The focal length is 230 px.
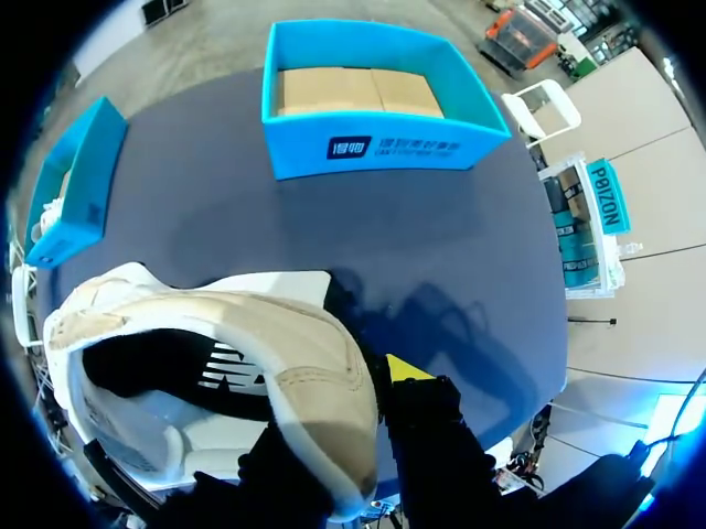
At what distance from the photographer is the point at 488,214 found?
42.0cm

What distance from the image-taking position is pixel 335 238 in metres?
0.340

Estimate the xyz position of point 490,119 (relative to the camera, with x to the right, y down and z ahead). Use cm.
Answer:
(21.9, -27.1, 30.8)

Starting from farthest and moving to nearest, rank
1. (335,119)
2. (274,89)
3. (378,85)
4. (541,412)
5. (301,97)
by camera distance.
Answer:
(541,412), (378,85), (301,97), (274,89), (335,119)

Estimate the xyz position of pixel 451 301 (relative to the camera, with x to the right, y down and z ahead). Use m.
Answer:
(0.143, 0.053, 0.379)

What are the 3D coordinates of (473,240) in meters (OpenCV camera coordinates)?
(0.199, -0.057, 0.403)

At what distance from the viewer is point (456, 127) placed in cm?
26.0

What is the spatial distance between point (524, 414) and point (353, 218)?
629 millimetres

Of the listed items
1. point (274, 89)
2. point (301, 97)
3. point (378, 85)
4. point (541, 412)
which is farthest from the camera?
point (541, 412)

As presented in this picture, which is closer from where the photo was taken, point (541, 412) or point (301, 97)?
point (301, 97)

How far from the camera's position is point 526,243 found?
44.8cm

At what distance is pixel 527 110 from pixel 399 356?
1.986 m

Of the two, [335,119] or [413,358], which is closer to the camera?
[335,119]

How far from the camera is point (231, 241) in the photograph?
30.0 cm

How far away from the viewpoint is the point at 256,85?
1.066 ft

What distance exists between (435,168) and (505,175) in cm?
21.7

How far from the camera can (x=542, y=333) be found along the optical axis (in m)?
0.443

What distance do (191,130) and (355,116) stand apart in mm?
348

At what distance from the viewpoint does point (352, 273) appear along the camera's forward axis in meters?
0.341

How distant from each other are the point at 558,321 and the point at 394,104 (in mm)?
679

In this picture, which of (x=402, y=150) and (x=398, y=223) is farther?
(x=398, y=223)

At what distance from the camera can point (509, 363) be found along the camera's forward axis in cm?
40.6

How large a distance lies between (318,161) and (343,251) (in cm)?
13.9
